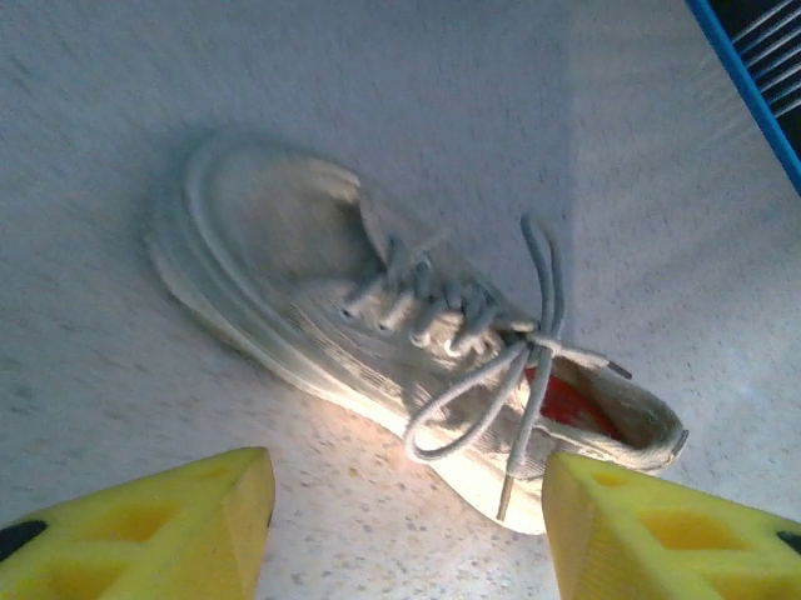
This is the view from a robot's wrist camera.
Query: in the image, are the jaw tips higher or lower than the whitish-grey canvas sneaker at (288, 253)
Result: Lower
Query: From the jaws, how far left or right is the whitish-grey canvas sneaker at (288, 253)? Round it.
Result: Left by 5 cm
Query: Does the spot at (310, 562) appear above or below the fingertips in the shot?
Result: Below
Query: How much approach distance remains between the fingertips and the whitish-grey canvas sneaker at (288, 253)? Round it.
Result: 11 cm
